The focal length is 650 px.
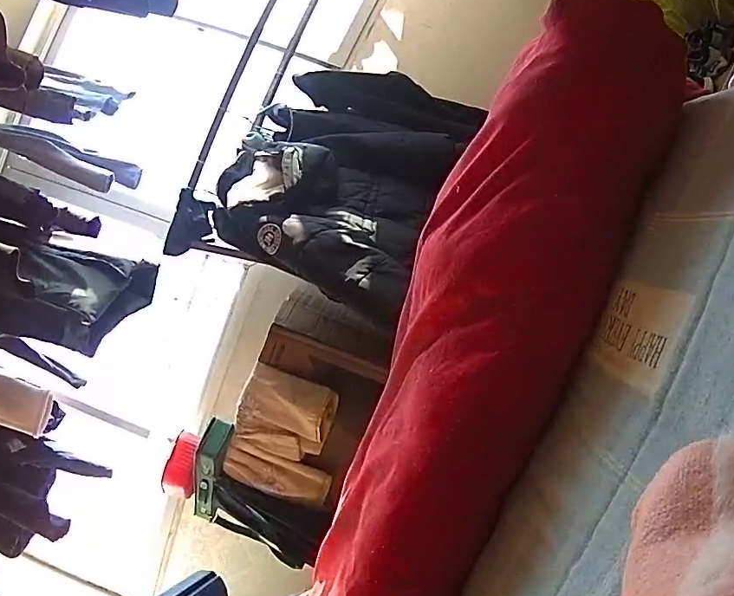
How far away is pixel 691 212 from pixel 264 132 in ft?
5.461

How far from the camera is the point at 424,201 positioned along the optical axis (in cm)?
171.9

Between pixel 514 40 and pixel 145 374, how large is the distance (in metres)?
1.890

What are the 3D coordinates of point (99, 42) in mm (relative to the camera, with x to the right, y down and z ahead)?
(-1060, -1051, 2266)

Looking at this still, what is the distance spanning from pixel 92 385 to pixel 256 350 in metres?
0.735

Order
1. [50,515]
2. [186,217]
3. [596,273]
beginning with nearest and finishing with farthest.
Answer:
1. [596,273]
2. [186,217]
3. [50,515]

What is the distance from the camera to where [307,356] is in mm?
1806

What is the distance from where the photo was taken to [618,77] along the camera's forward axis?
52.8 cm

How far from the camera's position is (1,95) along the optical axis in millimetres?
1694

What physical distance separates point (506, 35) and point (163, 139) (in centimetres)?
131.5

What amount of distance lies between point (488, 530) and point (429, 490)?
7.1cm

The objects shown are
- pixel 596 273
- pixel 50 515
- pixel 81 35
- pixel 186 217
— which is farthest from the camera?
pixel 81 35

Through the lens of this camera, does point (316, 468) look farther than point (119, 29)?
No

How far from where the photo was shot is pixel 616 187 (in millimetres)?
530

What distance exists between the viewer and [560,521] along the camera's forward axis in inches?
17.33

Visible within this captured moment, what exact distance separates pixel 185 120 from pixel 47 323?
0.945 metres

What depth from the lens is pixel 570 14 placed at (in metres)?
0.547

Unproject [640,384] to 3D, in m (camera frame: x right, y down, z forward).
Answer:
(0.186, 0.054, 0.411)

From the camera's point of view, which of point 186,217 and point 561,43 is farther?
point 186,217

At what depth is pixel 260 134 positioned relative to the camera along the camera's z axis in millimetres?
1890

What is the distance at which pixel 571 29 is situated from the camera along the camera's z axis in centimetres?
54.4

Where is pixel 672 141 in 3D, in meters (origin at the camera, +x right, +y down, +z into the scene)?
(0.272, -0.155, 0.535)
